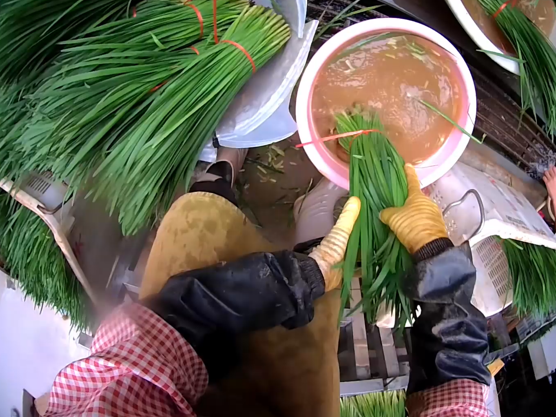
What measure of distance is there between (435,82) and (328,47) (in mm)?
250

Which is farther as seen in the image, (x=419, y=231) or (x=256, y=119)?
(x=256, y=119)

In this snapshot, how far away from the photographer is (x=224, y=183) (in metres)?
0.508

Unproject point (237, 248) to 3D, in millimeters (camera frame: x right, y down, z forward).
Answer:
(-67, 65, 405)

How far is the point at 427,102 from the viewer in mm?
436

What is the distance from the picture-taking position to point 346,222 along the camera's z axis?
326 mm

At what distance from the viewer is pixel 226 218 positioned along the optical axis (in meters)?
0.405

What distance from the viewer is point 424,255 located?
26.4 centimetres

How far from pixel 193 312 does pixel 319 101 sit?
1.420 feet

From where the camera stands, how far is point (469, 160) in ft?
2.123

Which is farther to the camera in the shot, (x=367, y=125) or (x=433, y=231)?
(x=367, y=125)

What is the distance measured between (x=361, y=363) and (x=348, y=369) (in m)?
0.052

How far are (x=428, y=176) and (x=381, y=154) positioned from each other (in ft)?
0.633

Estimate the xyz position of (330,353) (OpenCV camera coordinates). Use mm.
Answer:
(87, 265, 395)

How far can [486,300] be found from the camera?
29.92 inches

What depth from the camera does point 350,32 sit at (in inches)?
13.81

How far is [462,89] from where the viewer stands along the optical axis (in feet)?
1.230

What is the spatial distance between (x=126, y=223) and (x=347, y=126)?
0.466 m

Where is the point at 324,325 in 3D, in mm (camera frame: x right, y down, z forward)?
(79, 214, 416)

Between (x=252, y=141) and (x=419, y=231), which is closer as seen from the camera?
(x=419, y=231)

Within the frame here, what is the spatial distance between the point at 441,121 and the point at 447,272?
383 millimetres
